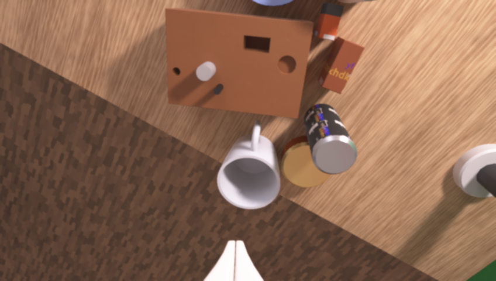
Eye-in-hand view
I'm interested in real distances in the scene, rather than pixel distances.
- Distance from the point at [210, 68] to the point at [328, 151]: 17.2 cm
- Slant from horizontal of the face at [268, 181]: 85 deg
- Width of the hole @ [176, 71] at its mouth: 1.1 cm
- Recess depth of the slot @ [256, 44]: 3.0 cm
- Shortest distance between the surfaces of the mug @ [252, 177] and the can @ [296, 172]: 0.5 cm
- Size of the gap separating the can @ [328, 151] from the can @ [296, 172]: 0.4 cm
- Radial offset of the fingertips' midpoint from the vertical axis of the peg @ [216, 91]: 6.0 cm
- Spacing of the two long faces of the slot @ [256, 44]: 1.8 cm
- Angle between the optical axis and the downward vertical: 25 deg
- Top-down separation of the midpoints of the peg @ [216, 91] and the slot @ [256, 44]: 7.2 cm
